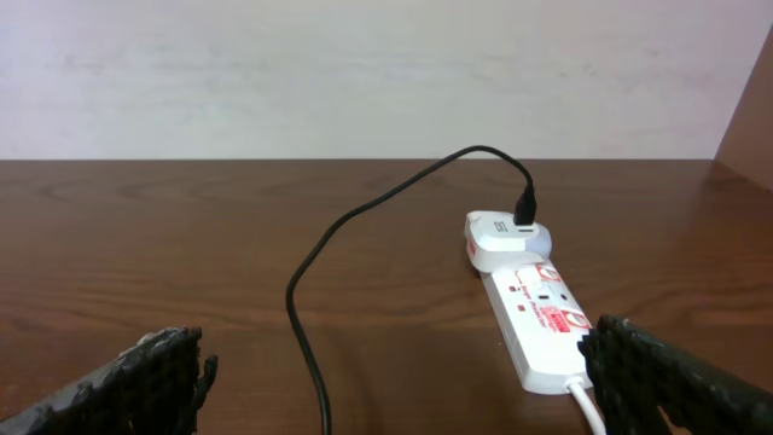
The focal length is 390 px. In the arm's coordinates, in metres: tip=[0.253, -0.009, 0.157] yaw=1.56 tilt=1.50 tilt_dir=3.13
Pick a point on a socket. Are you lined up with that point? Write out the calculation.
Socket: at (545, 317)
Spot straight below the gripper: below the picture
Error right in the picture: about 0.124 m
Error up in the picture: about 0.159 m
Picture right, in the arm's axes = (cos(yaw), sin(yaw)) = (cos(1.56), sin(1.56)) = (0.011, 1.000)
Picture up, in the arm's axes = (-sin(yaw), cos(yaw)) = (-1.000, 0.011)
Move = error right * picture right + error up * picture up = 0.124 * (0.011, 1.000) + 0.159 * (-1.000, 0.011) = (-0.158, 0.126) m
Target = tip + move = (0.253, -0.009) + (-0.158, 0.126) = (0.095, 0.117) m
Distance to move = sqrt((-0.158)^2 + 0.126^2) = 0.202 m
Lined up (within 0.02 m)? 0.202 >= 0.02, so no
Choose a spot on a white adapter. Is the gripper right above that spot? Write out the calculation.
White adapter: at (501, 236)
Spot straight below the gripper: below the picture
Error right in the picture: about 0.102 m
Error up in the picture: about 0.222 m
Picture right, in the arm's axes = (cos(yaw), sin(yaw)) = (cos(1.56), sin(1.56)) = (0.011, 1.000)
Picture up, in the arm's axes = (-sin(yaw), cos(yaw)) = (-1.000, 0.011)
Move = error right * picture right + error up * picture up = 0.102 * (0.011, 1.000) + 0.222 * (-1.000, 0.011) = (-0.221, 0.104) m
Target = tip + move = (0.253, -0.009) + (-0.221, 0.104) = (0.032, 0.095) m
Distance to move = sqrt((-0.221)^2 + 0.104^2) = 0.244 m
Lined up (within 0.02 m)? 0.244 >= 0.02, so no
